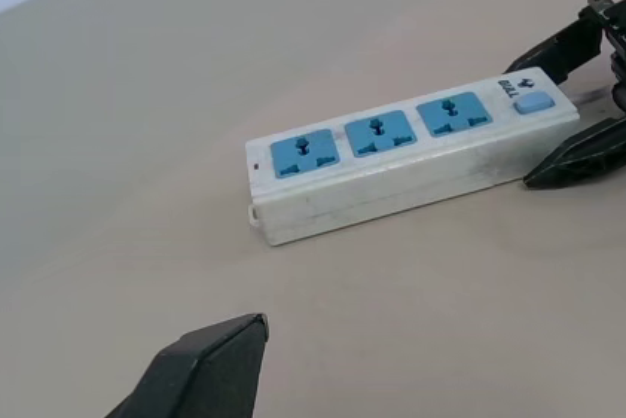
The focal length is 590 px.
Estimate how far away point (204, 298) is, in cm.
28.6
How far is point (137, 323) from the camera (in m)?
0.280
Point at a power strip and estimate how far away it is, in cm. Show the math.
Pixel: (357, 168)
Endpoints: (252, 196), (576, 109)
Size in the image = sqrt((576 - 252)^2 + (196 - 109)^2) = 335 px
Actual size: about 17.2 cm
Distance from the camera = focal length * actual size / size in the image = 590 * 17.2 / 335 = 30.3 cm
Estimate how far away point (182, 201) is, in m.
0.336
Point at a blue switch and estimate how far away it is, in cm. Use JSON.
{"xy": [539, 101], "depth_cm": 30.7}
